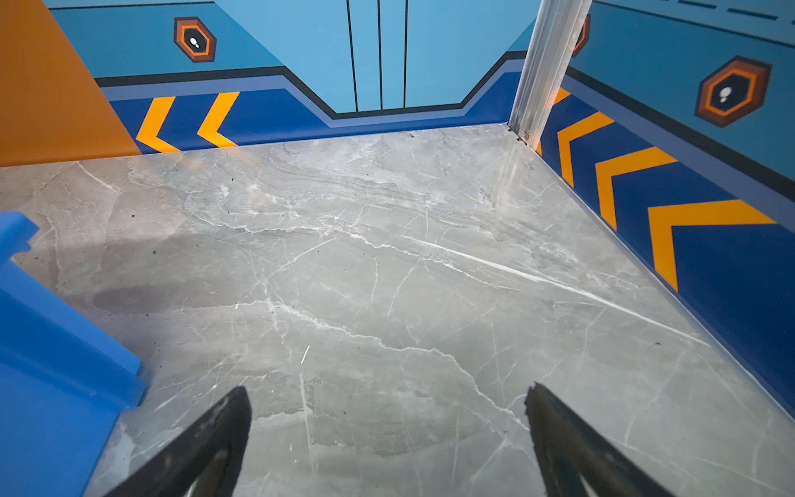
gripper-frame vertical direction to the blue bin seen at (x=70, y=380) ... down
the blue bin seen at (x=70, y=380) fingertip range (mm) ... 155
